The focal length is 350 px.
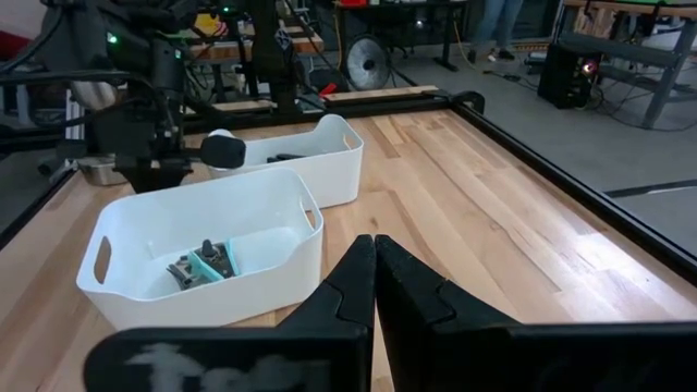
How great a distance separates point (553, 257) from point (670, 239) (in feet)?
0.408

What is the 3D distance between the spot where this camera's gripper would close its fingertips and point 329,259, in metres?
0.289

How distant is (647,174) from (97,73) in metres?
2.787

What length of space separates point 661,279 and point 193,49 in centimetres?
176.6

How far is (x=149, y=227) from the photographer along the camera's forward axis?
14.80 inches

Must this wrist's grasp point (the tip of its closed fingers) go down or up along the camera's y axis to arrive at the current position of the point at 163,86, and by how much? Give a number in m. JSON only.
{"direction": "up", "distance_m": 0.127}

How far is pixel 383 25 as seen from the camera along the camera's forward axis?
406.2 cm

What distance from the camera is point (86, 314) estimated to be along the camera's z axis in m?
0.333

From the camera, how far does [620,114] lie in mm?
2940

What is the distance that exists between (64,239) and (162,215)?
0.538ft

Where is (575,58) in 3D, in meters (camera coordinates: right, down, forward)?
(1.942, -1.152, 2.986)

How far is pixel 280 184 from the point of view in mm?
406

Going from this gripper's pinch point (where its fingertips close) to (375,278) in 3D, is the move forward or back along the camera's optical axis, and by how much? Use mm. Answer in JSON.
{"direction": "back", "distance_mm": 25}

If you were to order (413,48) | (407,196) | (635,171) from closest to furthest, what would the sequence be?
(407,196), (635,171), (413,48)

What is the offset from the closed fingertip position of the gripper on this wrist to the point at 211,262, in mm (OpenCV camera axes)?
(-143, 49, 236)

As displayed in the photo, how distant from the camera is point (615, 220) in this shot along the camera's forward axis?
1.386 ft

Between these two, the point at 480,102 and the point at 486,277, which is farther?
the point at 480,102

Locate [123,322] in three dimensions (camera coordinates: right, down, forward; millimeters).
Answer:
(-168, 97, 264)

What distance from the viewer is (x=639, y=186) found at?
205.4 cm

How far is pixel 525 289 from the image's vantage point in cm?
34.7

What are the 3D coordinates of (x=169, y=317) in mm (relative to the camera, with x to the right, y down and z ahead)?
(-138, 96, 274)

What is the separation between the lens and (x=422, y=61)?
183.88 inches

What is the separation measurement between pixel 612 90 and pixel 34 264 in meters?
4.079

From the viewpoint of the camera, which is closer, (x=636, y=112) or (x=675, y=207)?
(x=675, y=207)

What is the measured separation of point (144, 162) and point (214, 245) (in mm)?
114

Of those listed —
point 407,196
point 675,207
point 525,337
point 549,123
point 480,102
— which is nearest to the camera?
point 525,337

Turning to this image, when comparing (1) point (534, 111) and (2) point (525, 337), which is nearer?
(2) point (525, 337)
